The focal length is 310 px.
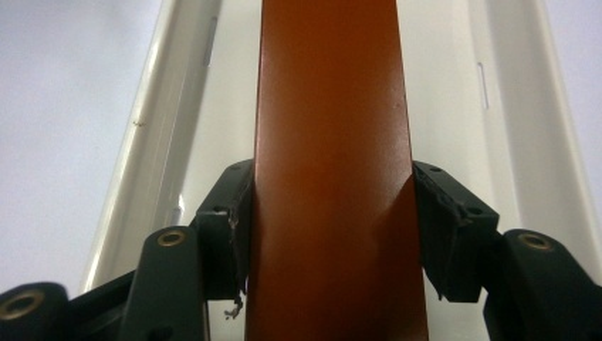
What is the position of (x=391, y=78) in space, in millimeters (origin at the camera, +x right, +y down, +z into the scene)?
(28, -28, 93)

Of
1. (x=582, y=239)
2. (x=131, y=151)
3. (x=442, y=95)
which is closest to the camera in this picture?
(x=131, y=151)

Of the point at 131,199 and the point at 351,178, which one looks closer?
the point at 351,178

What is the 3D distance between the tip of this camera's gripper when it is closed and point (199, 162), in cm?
7.5

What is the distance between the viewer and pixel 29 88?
0.155 meters

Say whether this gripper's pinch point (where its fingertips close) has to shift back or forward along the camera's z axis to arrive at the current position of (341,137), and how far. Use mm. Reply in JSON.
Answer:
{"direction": "back", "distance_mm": 26}

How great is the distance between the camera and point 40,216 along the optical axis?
0.456ft

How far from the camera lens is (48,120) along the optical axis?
15.2cm

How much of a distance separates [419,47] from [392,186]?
156 mm

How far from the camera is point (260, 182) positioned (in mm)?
82

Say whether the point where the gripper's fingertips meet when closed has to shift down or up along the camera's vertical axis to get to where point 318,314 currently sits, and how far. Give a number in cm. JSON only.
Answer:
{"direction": "down", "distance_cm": 2.8}

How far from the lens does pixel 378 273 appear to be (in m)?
0.078

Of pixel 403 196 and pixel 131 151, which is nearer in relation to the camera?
pixel 403 196

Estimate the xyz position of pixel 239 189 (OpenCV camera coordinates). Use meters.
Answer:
(-0.014, 0.004, 0.074)

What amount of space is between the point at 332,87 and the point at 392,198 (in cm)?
3.6

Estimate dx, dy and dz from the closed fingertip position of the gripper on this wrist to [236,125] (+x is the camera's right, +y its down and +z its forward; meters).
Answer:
(-0.043, -0.033, 0.053)

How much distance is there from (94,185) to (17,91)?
0.064 metres

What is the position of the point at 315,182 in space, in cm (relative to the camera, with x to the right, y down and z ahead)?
(0.4, 0.3, 8.2)

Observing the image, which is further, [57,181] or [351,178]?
[57,181]

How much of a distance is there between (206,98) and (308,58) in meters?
0.091

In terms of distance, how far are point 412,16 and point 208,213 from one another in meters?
0.210

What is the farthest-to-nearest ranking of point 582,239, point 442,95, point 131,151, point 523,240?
point 442,95, point 582,239, point 131,151, point 523,240

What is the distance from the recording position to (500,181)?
7.05 inches

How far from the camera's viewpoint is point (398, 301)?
0.251 ft

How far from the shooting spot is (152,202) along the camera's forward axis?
0.134 m

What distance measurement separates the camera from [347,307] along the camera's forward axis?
7.6cm

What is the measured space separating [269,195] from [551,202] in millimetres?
156
